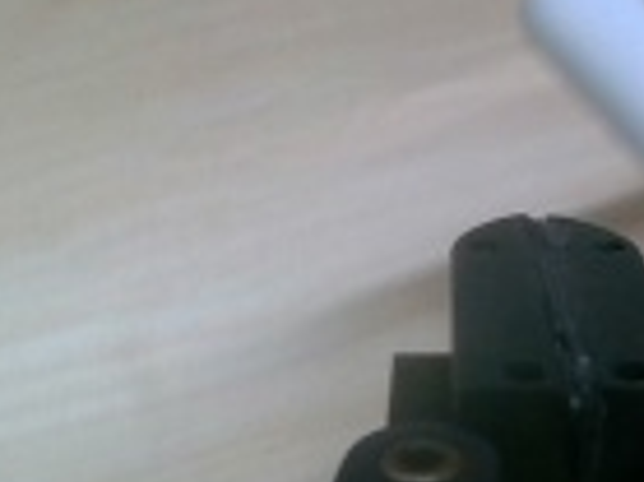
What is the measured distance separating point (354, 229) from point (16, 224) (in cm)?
10.8

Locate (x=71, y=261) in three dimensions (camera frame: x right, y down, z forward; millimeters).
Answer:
(-78, 7, 332)

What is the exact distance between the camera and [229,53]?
35.0 cm

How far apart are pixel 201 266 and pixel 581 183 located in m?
0.136

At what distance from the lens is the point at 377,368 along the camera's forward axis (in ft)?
1.091

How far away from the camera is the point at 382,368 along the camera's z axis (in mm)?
333

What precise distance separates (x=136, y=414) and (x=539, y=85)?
17.9 centimetres

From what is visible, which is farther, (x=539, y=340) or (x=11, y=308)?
(x=11, y=308)

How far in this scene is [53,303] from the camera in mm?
328

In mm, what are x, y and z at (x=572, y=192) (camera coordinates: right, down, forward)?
(90, -17, 351)

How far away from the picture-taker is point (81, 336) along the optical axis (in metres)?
0.327

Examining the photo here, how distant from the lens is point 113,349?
32.7cm

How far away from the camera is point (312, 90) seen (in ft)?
1.148

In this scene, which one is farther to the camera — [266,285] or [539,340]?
[266,285]

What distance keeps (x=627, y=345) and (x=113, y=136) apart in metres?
0.277

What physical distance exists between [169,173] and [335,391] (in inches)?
3.55

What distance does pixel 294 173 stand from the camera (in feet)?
1.127

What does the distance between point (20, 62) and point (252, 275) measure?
103mm

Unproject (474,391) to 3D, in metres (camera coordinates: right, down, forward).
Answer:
(0.012, 0.012, 0.080)

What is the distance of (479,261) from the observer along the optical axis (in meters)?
0.108
